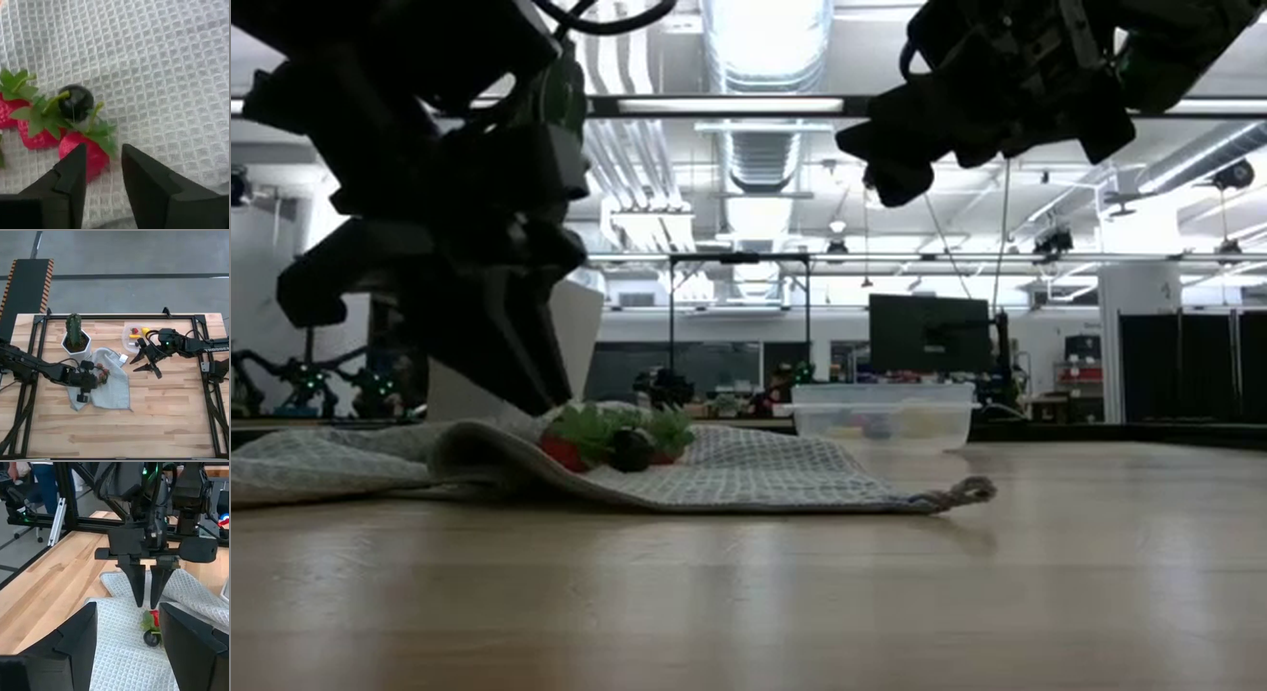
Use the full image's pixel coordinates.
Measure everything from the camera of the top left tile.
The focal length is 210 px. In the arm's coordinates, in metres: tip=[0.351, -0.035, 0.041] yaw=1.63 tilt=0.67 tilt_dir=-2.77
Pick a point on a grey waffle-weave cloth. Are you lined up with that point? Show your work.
Grey waffle-weave cloth: pixel (186, 83)
Spot straight below the gripper: (109, 155)
Offset right in the picture ≈ 0.052 m
Offset up in the picture ≈ 0.046 m
Picture right, in the arm's axes = (cos(yaw), sin(yaw)) = (cos(1.63), sin(1.63)) = (-0.059, 0.998)
Picture up, in the arm's axes = (-sin(yaw), cos(yaw)) = (-0.998, -0.059)
Move = offset right * picture right + offset up * picture up = 0.052 * (-0.059, 0.998) + 0.046 * (-0.998, -0.059) = (-0.049, 0.049) m
Target = tip + move = (0.351, -0.035) + (-0.049, 0.049) = (0.302, 0.014) m
Length of the move = sqrt((-0.049)^2 + 0.049^2) = 0.069 m
Lined up (within 0.02 m)? 0.069 >= 0.02, so no
